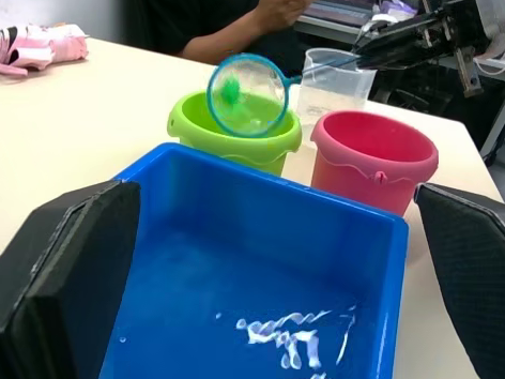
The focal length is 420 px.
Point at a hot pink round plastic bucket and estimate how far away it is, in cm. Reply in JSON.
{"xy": [372, 161], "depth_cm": 34.2}
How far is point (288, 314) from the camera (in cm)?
29.6
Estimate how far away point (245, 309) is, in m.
0.29
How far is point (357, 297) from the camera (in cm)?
31.6
